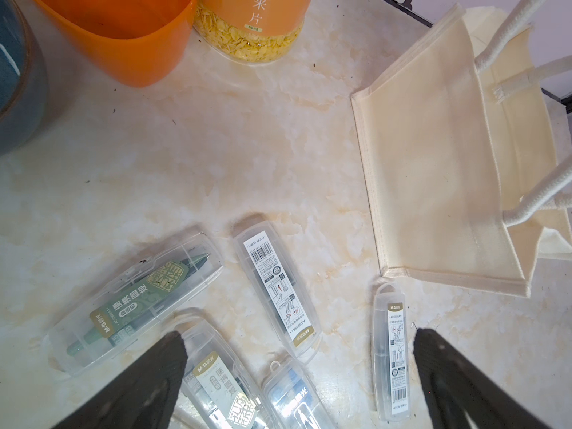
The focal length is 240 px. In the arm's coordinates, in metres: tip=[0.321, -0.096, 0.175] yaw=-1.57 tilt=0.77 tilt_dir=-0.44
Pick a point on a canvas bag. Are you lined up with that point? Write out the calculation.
Canvas bag: pixel (463, 171)
Spot straight below the gripper: (234, 298)
Offset right in the image ≈ 0.172 m
Offset up in the image ≈ 0.104 m
Image right, in the arm's axes = (cos(yaw), sin(yaw)) = (cos(-1.57), sin(-1.57)) = (0.001, -1.000)
Image up, in the arm's axes = (-sin(yaw), cos(yaw)) = (1.000, 0.001)
Move = offset right * image right + offset up * image up = 0.172 * (0.001, -1.000) + 0.104 * (1.000, 0.001) = (0.104, -0.172) m
Target = tip + move = (0.321, -0.096) + (0.104, -0.172) = (0.425, -0.268) m
Length of the move = sqrt(0.104^2 + (-0.172)^2) = 0.201 m
Lined up (within 0.02 m)? 0.201 >= 0.02, so no
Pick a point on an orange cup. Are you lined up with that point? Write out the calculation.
Orange cup: pixel (147, 53)
Spot straight below the gripper: (234, 298)
Offset right in the image ≈ -0.086 m
Offset up in the image ≈ 0.184 m
Image right, in the arm's axes = (cos(yaw), sin(yaw)) = (cos(-1.57), sin(-1.57)) = (0.001, -1.000)
Image up, in the arm's axes = (-sin(yaw), cos(yaw)) = (1.000, 0.001)
Move = offset right * image right + offset up * image up = -0.086 * (0.001, -1.000) + 0.184 * (1.000, 0.001) = (0.184, 0.086) m
Target = tip + move = (0.321, -0.096) + (0.184, 0.086) = (0.505, -0.010) m
Length of the move = sqrt(0.184^2 + 0.086^2) = 0.203 m
Lined up (within 0.02 m)? 0.203 >= 0.02, so no
